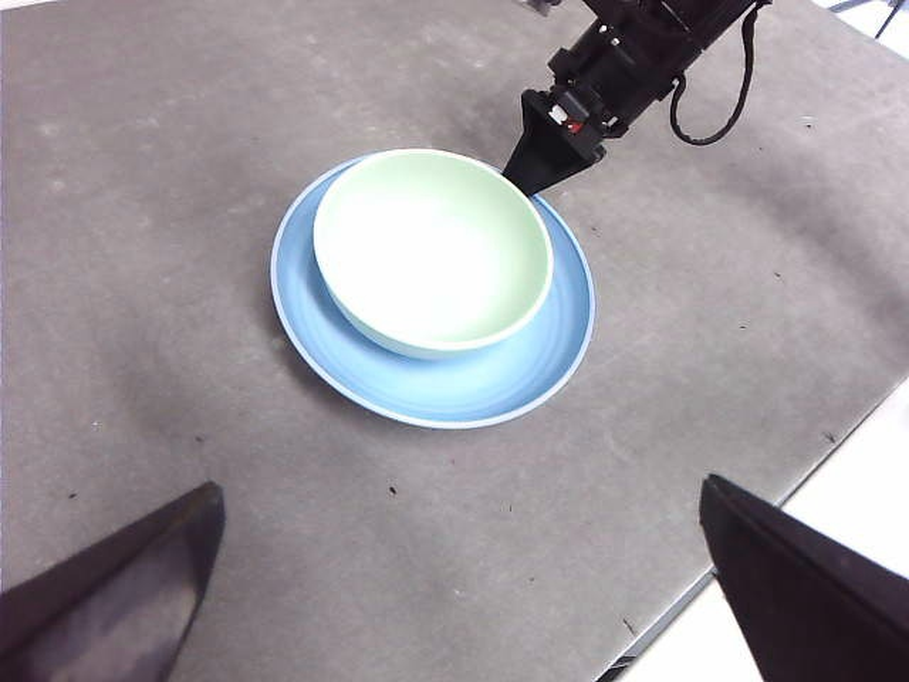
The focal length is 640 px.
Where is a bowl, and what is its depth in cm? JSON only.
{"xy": [433, 249], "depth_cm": 46.2}
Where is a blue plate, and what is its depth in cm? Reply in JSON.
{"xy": [493, 384], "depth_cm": 43.2}
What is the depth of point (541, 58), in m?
0.727
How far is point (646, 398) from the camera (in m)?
0.469
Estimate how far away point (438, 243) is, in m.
0.462
